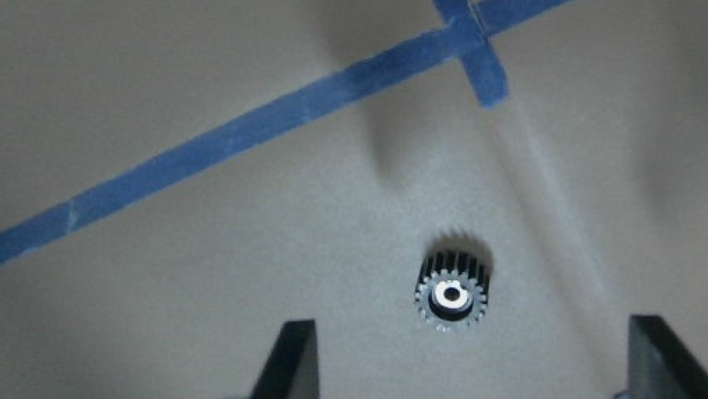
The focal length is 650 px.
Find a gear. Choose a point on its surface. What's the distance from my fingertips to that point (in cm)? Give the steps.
Where the fingertips would meet: pixel (470, 345), depth: about 16.0 cm
Gear: pixel (452, 285), depth: about 19.3 cm
Ahead = object depth - fingertip depth = 19.3 - 16.0 = 3.3 cm
Right of the fingertips: about -0.3 cm
Down from the fingertips: about -0.6 cm
Distance = sqrt(ahead^2 + right^2 + down^2) = sqrt(3.3^2 + (-0.3)^2 + (-0.6)^2) = 3.4 cm
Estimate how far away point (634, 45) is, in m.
0.173
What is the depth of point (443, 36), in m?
0.178
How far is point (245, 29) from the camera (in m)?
0.184
